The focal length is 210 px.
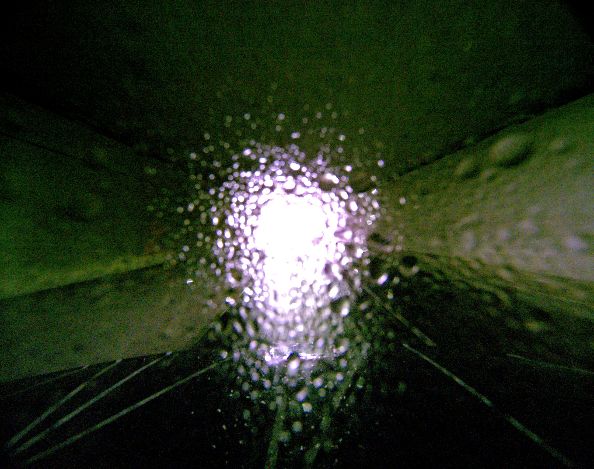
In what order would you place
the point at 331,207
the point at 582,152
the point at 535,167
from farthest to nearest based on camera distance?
the point at 331,207 > the point at 535,167 > the point at 582,152

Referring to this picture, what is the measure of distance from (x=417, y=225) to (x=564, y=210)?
7379mm

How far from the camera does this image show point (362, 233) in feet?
81.3

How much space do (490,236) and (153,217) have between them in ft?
46.1

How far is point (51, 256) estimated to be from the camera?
5552mm

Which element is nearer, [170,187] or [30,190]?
[30,190]

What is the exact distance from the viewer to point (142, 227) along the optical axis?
29.0 ft

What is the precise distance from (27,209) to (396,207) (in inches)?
704

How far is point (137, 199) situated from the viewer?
8.52m

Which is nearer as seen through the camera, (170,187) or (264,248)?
(170,187)

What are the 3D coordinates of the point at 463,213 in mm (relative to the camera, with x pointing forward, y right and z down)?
(9641, 7541, -950)

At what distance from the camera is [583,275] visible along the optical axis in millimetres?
5594

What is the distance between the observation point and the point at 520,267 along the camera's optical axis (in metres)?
7.15

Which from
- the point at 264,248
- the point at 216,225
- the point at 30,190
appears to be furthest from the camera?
the point at 264,248

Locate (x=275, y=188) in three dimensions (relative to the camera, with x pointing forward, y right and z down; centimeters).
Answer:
(2133, -218, -456)

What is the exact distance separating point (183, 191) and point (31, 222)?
7193 millimetres

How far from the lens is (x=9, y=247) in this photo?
15.6ft

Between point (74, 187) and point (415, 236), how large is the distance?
15.9 meters

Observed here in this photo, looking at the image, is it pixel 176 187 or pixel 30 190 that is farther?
pixel 176 187

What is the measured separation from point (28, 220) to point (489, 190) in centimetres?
1443

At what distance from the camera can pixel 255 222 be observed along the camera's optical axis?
3226 centimetres

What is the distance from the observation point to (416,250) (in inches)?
532

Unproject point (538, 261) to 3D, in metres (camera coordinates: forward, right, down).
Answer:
(6.65, 7.56, 0.85)
